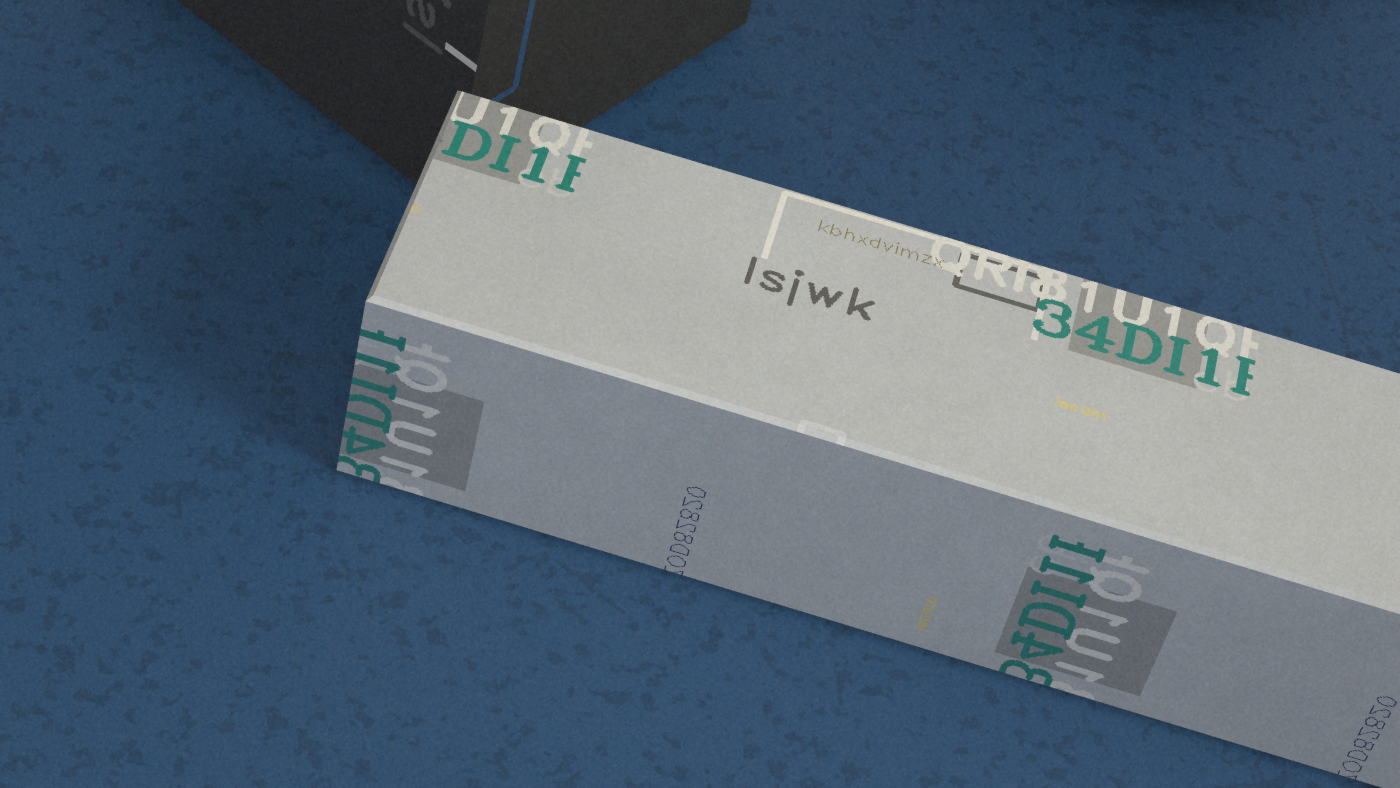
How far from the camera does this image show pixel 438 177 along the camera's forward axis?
0.51 metres

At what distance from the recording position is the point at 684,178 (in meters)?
0.52

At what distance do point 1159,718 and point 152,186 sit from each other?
174 mm

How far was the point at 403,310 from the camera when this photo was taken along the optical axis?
49.1cm

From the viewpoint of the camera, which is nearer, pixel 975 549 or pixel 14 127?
pixel 975 549

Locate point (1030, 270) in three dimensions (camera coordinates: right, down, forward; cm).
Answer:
(4.8, -1.8, 52.0)

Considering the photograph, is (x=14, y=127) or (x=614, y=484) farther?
(x=14, y=127)

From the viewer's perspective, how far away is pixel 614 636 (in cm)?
50.6

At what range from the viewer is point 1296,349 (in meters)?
0.52

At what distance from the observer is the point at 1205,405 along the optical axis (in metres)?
0.51

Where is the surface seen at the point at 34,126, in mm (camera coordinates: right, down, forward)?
(-104, -42, 555)

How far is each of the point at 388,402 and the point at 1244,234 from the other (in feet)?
0.53

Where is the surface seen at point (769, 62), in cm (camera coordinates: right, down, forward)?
(1.2, -5.6, 59.8)

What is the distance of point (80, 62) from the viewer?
0.57 m

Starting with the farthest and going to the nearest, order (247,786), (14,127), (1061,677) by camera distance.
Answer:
(14,127)
(1061,677)
(247,786)

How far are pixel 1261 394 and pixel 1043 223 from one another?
0.266 feet

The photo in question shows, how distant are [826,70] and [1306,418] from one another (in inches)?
4.93

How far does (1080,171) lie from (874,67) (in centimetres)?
3.9

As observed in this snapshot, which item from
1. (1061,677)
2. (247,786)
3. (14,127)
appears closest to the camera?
(247,786)

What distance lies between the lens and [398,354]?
1.632ft

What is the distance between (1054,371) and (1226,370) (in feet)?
0.09

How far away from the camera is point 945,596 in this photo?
50.6 centimetres
